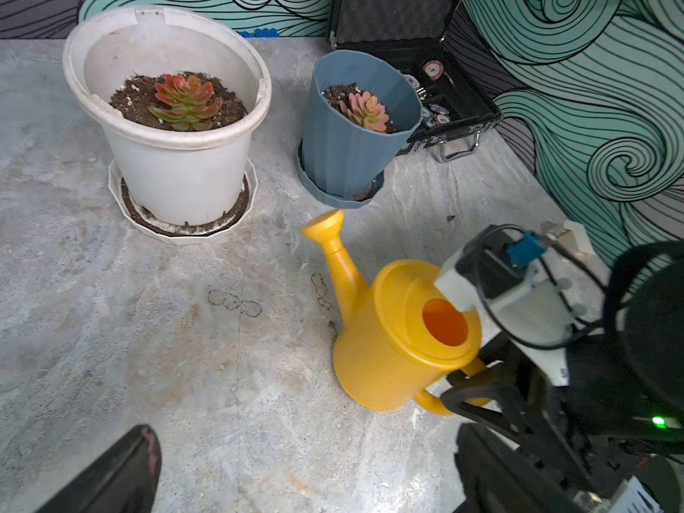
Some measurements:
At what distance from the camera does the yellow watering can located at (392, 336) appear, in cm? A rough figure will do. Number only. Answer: 24
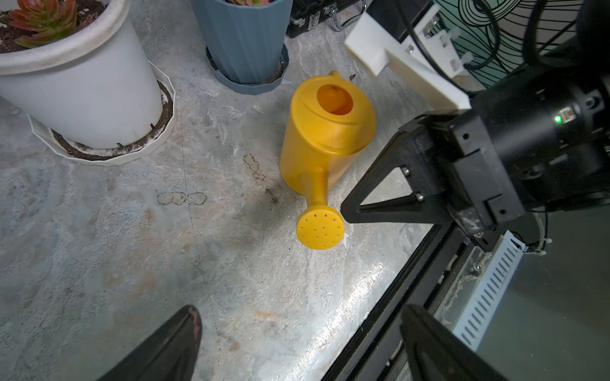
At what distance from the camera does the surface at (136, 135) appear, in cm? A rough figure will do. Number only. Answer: 28
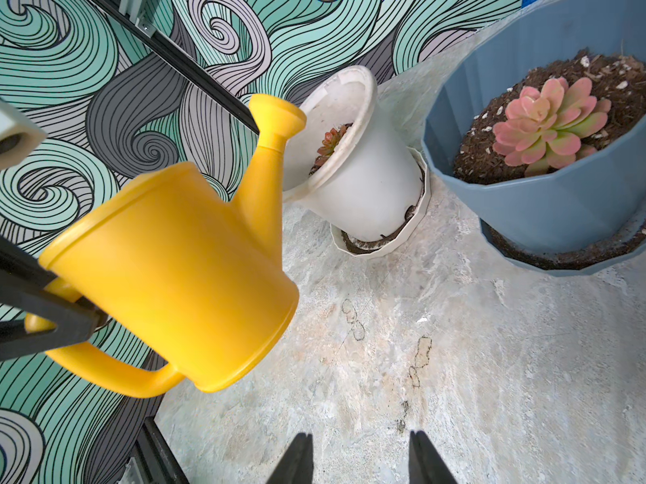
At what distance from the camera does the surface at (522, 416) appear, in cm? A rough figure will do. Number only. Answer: 19
